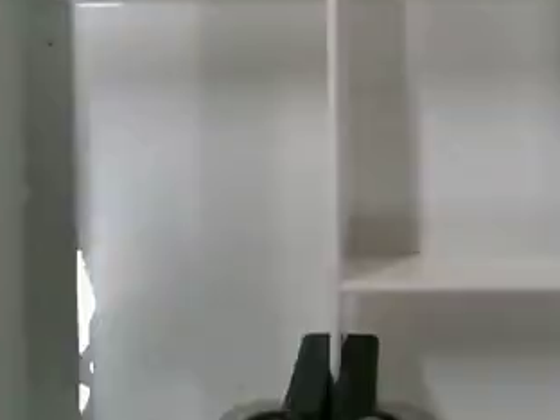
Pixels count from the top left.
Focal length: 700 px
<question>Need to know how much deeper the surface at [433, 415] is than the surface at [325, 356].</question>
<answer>31 millimetres.</answer>
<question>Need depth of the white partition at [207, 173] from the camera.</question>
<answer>176 millimetres.</answer>
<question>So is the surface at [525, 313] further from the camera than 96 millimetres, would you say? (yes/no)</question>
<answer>Yes.</answer>
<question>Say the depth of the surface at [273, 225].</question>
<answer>176 millimetres.</answer>
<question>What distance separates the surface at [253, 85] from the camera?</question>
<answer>172 millimetres.</answer>
